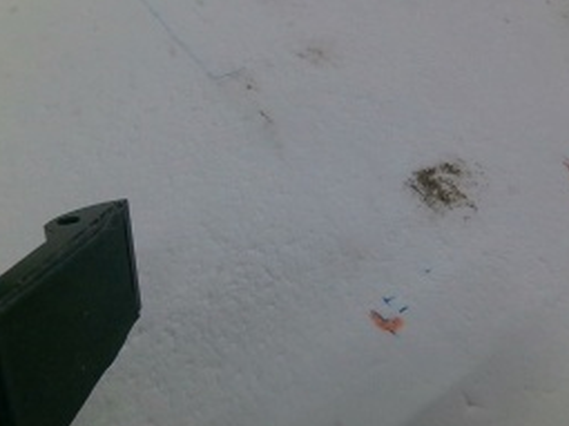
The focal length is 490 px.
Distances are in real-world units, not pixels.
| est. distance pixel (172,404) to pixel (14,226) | 2.6in |
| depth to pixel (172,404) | 4.6in |
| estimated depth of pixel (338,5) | 8.4in |
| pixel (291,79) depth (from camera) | 7.2in |
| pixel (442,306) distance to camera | 5.4in |
